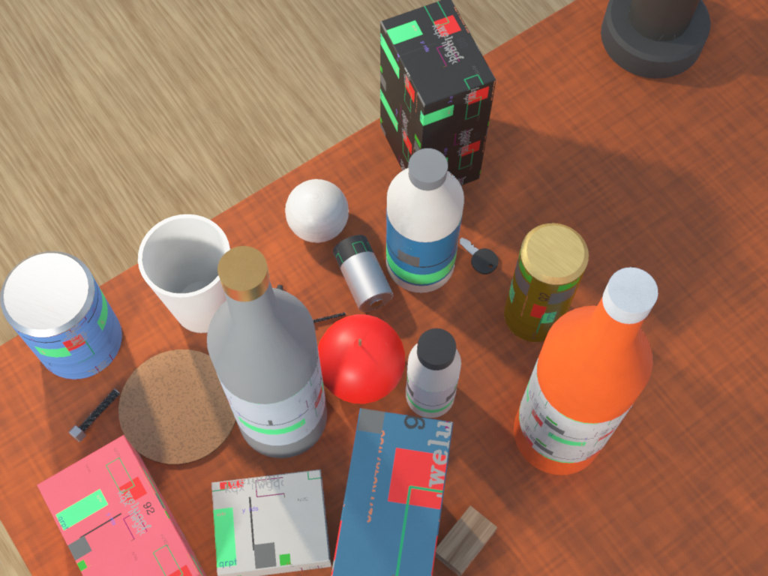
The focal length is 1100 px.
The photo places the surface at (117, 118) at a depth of 1908 mm.
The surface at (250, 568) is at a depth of 861 mm.
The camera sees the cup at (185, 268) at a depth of 961 mm.
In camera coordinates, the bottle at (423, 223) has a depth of 871 mm.
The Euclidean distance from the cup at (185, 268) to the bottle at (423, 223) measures 226 mm.
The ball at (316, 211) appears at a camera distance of 959 mm.
